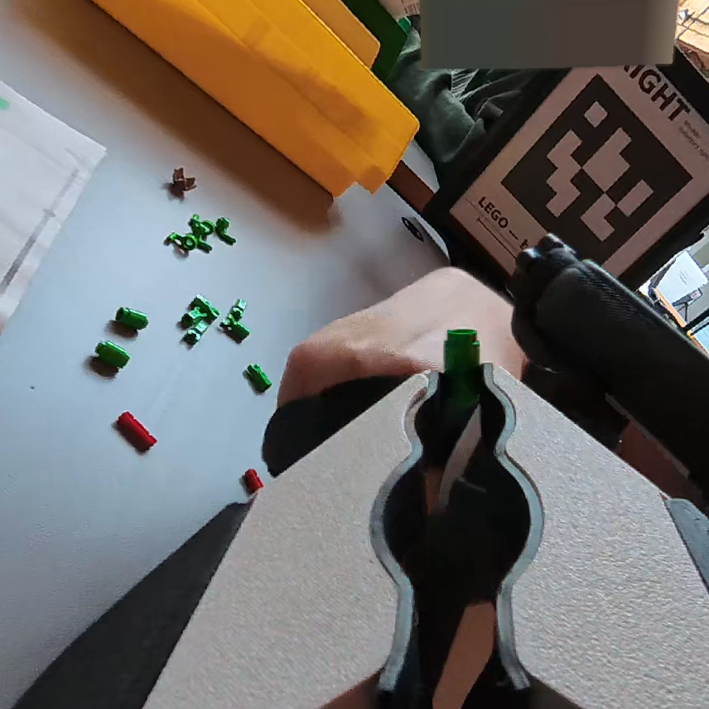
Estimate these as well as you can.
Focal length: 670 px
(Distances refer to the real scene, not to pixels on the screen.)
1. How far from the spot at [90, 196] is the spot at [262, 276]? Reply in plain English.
The direct distance between the spot at [262, 276] and the spot at [90, 196] works out to 4 in.
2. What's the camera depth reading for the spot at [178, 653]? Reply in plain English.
As far as I can tell, the spot at [178, 653] is 3 in from the camera.
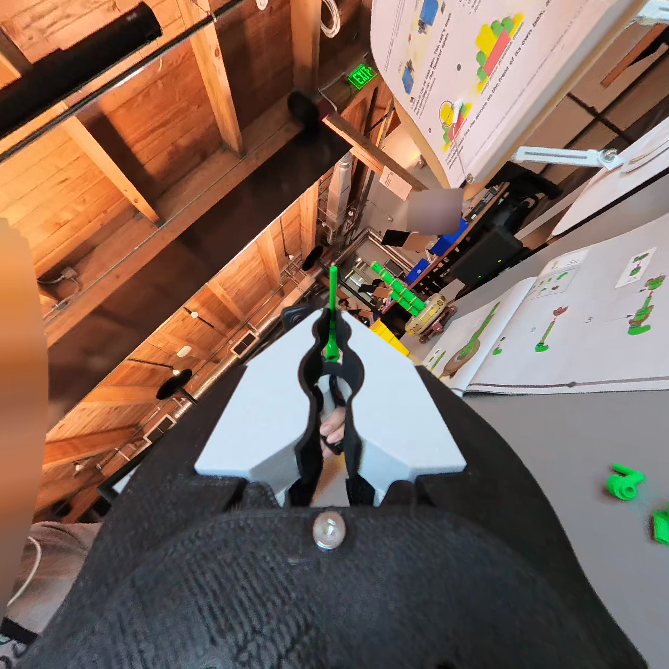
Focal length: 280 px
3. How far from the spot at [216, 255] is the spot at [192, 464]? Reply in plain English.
The direct distance between the spot at [192, 464] and the spot at [216, 255] works out to 133 in.
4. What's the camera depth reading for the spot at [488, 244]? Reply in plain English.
As far as I can tell, the spot at [488, 244] is 20 in from the camera.
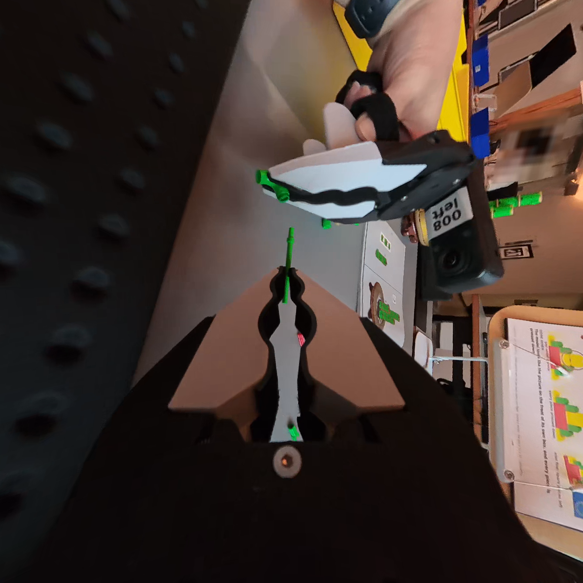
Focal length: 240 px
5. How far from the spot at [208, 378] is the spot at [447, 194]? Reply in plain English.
The direct distance between the spot at [447, 194] and the spot at [208, 378] works out to 9 in.
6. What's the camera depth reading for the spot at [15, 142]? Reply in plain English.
As far as I can tell, the spot at [15, 142] is 3 in from the camera.
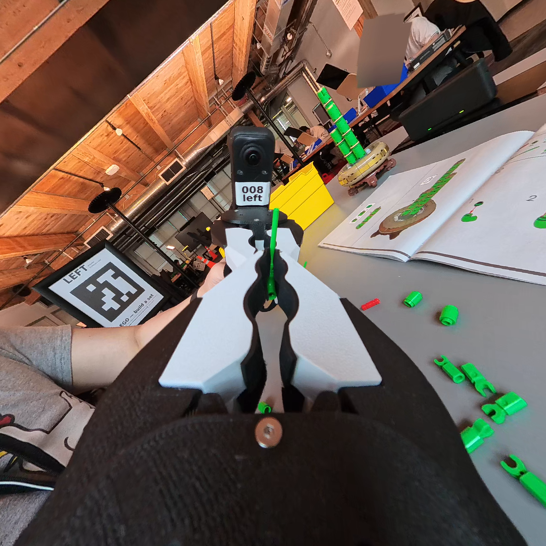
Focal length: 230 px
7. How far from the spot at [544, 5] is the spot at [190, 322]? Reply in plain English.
The direct distance between the spot at [190, 322] and the spot at [544, 5] works out to 242 in.
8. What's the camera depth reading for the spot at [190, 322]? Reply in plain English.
As far as I can tell, the spot at [190, 322] is 3 in from the camera.
